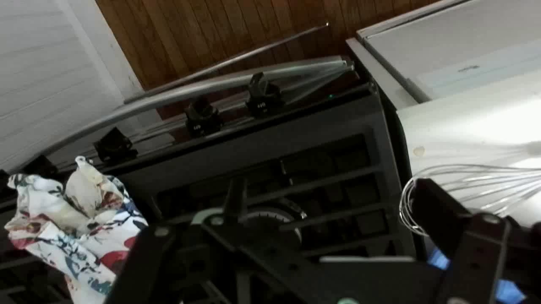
distance camera pixel x=47, y=259
Measure in centimetres. Return JSON.
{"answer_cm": 40.2}
ok so pixel x=498, y=31 and pixel x=428, y=22, which one is further away from the camera in this shot
Return JSON.
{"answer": "pixel x=428, y=22"}
Guess how far pixel x=285, y=238 is from the lens. Measure in centimetres. Return JSON.
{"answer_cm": 43.9}
Check which of pixel x=131, y=196 and pixel x=6, y=150 is farther from the camera. Return JSON.
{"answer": "pixel x=6, y=150"}
Report the depth value at pixel x=346, y=137. Measure in centimetres. Return JSON.
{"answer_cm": 32.7}
